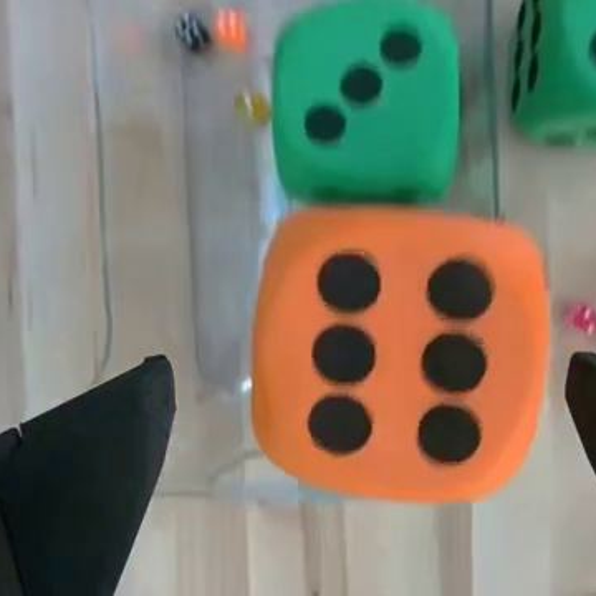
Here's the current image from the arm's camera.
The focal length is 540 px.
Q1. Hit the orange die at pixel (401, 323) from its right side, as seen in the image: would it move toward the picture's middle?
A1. yes

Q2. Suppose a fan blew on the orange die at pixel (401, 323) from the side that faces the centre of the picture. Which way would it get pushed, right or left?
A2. right

